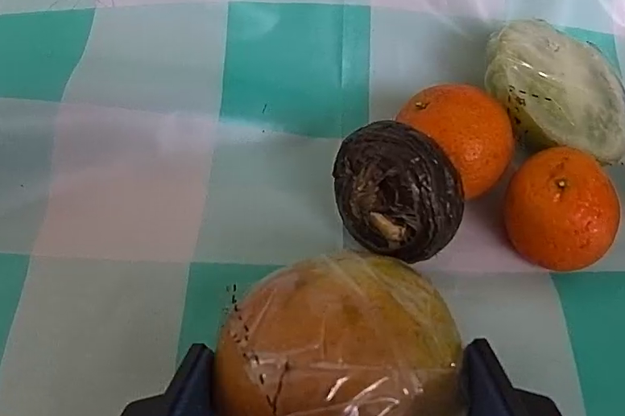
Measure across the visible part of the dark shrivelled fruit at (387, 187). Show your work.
Actual size ≈ 3.9 cm
Endpoints: (333, 165), (461, 218)
Apparent size = √((461 − 333)² + (218 − 165)²) = 139 px
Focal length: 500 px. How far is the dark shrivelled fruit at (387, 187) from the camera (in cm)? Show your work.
Depth = focal length × actual size / apparent size = 500 × 3.9 / 139 = 14.0 cm
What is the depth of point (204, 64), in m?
0.18
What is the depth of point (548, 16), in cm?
18.9
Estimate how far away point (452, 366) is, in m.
0.11
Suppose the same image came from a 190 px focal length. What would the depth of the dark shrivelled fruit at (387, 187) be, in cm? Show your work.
Depth = focal length × actual size / apparent size = 190 × 3.9 / 139 = 5.3 cm
